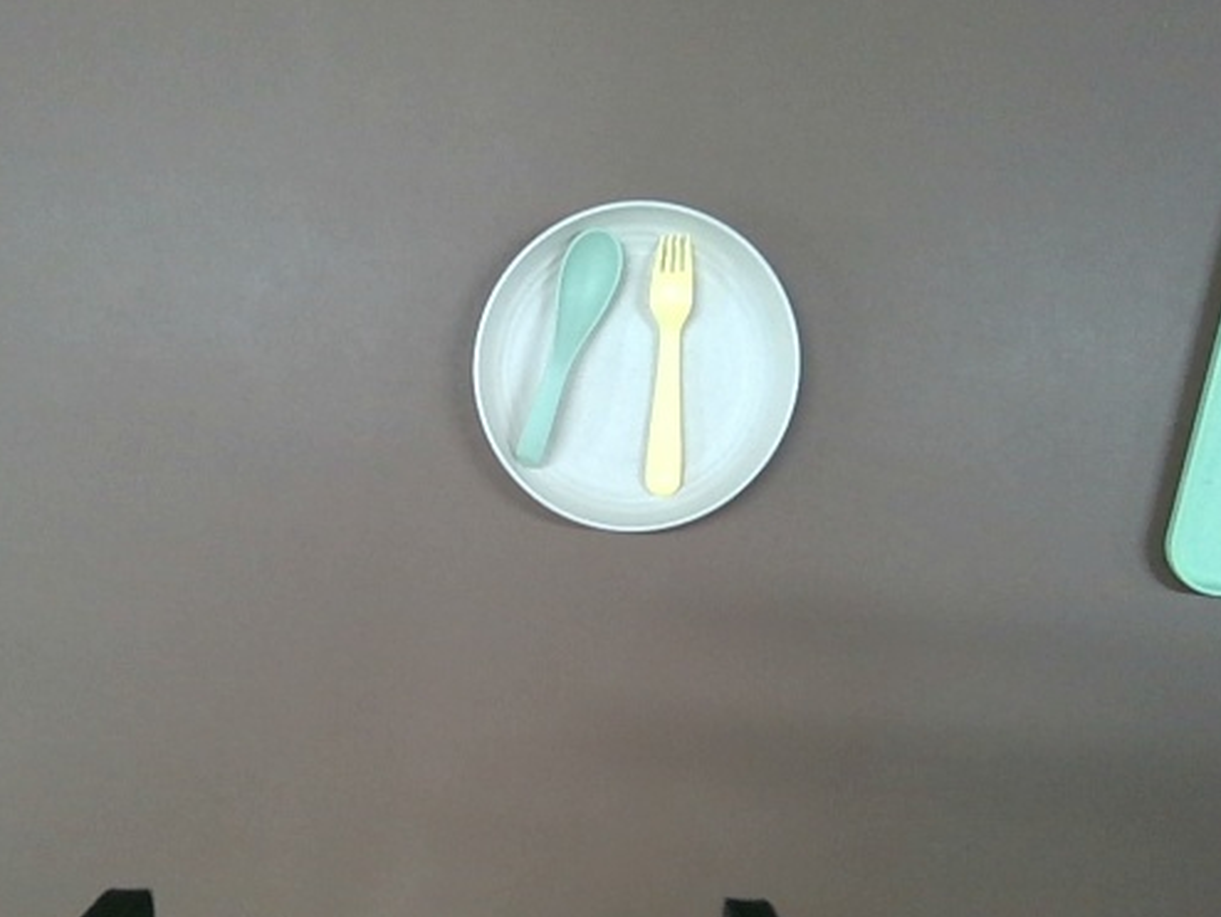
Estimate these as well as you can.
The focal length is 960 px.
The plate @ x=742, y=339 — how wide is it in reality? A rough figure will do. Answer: 20 centimetres
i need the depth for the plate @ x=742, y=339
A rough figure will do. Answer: 60 centimetres
